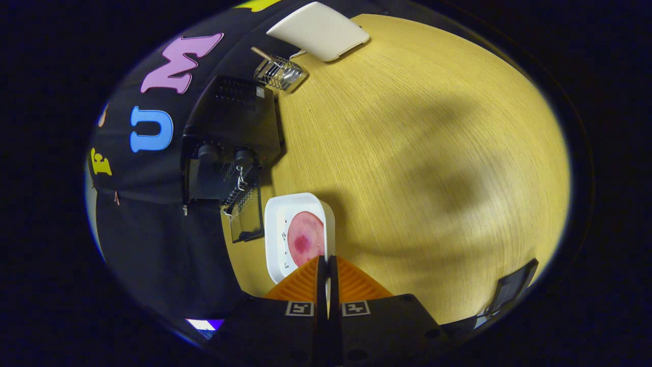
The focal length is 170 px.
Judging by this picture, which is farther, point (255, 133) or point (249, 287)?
point (249, 287)

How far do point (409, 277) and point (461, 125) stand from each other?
0.198 meters

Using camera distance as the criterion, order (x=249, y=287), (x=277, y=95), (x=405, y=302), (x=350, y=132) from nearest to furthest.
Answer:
(x=405, y=302) → (x=350, y=132) → (x=277, y=95) → (x=249, y=287)

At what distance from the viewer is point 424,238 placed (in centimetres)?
14.7

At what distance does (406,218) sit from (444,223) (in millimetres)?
42

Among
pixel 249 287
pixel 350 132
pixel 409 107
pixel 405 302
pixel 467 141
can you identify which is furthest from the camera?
pixel 249 287

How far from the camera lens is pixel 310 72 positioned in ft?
0.870

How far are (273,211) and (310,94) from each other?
244 mm

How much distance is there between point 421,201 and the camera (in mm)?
151

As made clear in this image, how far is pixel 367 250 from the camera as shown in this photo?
19.2cm

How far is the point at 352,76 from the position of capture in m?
0.197

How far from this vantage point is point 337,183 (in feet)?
0.724

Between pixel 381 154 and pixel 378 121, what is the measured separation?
47 mm

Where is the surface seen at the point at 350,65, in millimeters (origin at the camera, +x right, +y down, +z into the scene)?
(33, -236, 199)

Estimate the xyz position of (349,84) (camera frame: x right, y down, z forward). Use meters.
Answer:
(0.028, -0.183, 0.202)

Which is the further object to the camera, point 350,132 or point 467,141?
point 350,132

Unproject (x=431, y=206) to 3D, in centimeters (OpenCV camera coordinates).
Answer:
(10.0, 1.8, 14.4)

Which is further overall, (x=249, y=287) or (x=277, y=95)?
(x=249, y=287)

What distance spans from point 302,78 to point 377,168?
0.904ft

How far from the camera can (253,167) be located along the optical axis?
306 millimetres

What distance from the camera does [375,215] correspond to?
18.6 cm

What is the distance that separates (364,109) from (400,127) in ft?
0.190

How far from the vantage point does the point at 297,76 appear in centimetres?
26.3
